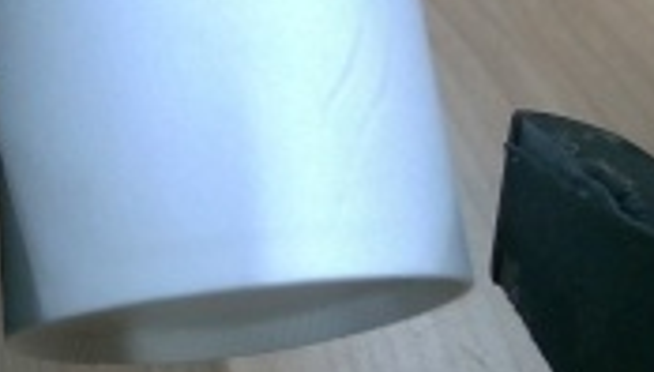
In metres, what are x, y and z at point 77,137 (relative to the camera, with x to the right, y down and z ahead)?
(-0.024, -0.005, 0.074)

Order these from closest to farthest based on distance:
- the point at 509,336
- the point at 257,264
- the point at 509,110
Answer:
1. the point at 257,264
2. the point at 509,336
3. the point at 509,110

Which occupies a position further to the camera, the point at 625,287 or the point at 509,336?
the point at 509,336

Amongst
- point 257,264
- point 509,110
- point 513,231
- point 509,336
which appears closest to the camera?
point 257,264

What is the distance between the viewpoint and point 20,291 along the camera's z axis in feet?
0.253

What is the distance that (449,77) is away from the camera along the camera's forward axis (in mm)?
232

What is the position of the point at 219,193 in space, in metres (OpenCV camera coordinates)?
(-0.010, 0.001, 0.073)

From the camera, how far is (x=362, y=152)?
0.077m

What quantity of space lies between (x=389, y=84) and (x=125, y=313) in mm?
34

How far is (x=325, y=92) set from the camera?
0.252 ft

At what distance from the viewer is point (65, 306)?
7.7cm

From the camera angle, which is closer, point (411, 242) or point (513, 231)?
point (411, 242)

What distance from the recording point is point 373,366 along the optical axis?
0.615ft

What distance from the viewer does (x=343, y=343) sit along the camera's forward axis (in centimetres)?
18.9

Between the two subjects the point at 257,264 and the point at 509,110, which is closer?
the point at 257,264

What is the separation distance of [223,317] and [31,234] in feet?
0.068

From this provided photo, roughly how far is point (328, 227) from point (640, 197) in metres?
0.030

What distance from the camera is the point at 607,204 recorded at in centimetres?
8.5

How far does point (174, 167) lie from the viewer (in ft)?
0.238

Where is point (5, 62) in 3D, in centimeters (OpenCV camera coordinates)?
(-3.3, -1.3, 8.0)

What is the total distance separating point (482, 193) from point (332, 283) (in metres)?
0.143

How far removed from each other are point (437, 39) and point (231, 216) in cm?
17.6

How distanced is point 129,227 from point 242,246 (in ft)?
0.043
